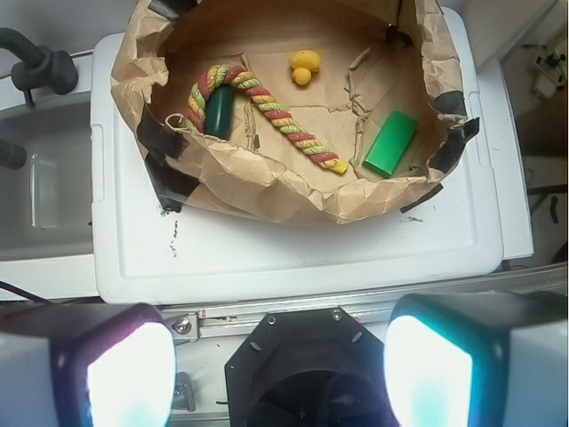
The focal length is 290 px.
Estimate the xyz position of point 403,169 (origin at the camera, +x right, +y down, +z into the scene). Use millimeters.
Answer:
(128, -47, 280)

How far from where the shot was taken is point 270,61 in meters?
0.303

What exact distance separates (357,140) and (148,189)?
21.8cm

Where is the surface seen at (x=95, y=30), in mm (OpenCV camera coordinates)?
(-196, -210, 307)

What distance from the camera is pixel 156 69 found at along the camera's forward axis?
0.673 ft

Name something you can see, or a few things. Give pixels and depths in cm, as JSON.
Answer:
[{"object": "white lid", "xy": [292, 244], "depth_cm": 28.9}, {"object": "duck", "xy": [306, 66], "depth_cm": 28.7}]

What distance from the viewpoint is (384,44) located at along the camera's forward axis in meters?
0.295

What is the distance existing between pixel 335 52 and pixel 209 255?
0.812 feet

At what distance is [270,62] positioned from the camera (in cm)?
30.3

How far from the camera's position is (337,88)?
29.8cm

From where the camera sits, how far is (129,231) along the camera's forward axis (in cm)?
29.6

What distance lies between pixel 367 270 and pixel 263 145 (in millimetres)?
161

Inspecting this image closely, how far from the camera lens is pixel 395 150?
27.9 centimetres

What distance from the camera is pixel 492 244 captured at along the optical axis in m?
0.285

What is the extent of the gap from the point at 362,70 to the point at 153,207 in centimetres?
25.7
